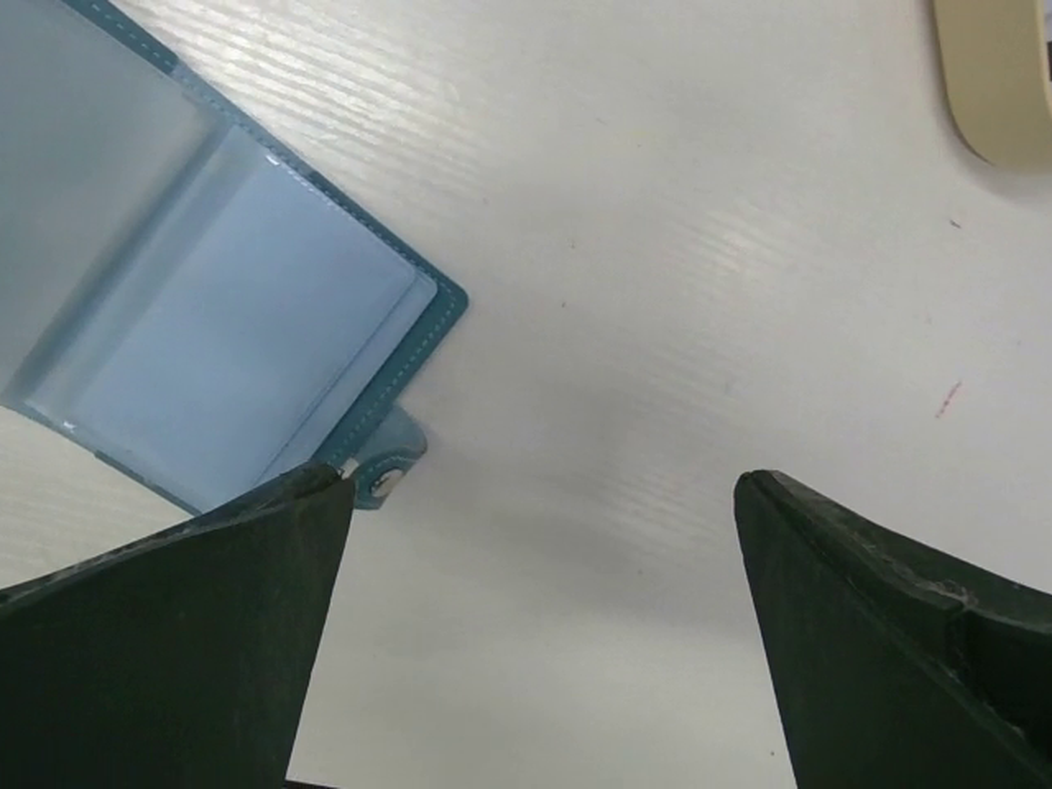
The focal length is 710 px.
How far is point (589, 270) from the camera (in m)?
0.23
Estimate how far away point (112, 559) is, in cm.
8.7
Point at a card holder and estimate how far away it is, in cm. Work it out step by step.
Location: (129, 280)
Edge pixels: (40, 420), (197, 78)
Apparent span = √((197 - 40)² + (420 - 78)²) = 376 px
Physical span ≈ 10.7 cm
Distance = focal length × physical span / apparent span = 710 × 10.7 / 376 = 20.2 cm
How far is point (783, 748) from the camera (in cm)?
30.1
